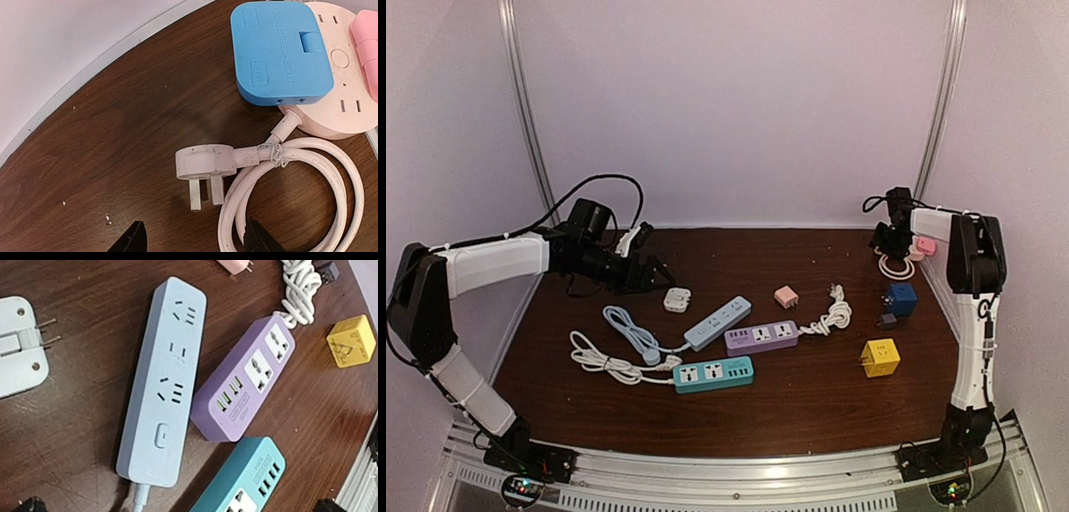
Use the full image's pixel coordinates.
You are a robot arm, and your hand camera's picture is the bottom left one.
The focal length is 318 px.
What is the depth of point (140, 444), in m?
0.22
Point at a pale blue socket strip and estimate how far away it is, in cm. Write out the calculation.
Position in the image: (161, 395)
Opposite edges: (135, 376), (192, 387)
Size in the image = √((192 - 135)² + (387 - 376)²) = 58 px
True size ≈ 4.7 cm
Distance = focal length × true size / size in the image = 318 × 4.7 / 58 = 25.8 cm
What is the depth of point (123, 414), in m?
0.25
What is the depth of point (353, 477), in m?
0.46
